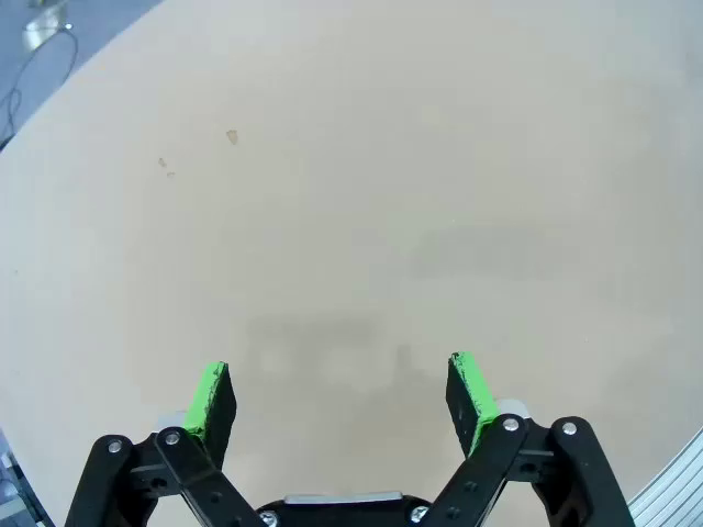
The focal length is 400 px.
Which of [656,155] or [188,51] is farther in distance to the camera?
[188,51]

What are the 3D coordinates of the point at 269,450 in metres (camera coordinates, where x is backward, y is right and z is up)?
(-0.247, -0.055, -0.123)

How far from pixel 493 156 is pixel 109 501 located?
27.0cm

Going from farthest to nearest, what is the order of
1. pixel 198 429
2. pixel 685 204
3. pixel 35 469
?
pixel 35 469 → pixel 685 204 → pixel 198 429

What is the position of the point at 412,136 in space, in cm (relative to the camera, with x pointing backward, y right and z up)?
(-25.6, 4.1, 8.9)

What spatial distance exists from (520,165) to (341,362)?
0.178 metres

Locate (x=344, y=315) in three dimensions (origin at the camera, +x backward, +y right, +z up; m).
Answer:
(-0.250, -0.004, -0.030)

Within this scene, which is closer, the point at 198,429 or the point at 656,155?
the point at 198,429

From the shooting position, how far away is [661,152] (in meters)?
0.238

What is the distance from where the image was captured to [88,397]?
0.865ft

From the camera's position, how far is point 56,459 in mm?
263

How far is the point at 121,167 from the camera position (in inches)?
10.89

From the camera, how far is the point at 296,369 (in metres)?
0.250

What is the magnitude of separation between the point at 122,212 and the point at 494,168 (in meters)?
0.276

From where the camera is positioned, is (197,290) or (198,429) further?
(197,290)

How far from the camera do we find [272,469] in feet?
0.805

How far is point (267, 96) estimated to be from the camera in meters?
0.269

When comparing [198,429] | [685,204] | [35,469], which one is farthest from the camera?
[35,469]

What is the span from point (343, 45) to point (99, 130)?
219 mm

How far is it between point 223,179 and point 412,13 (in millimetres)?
194

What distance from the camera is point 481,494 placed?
72 millimetres

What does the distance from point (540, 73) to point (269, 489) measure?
1.188 ft

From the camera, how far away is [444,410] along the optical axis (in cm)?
23.9
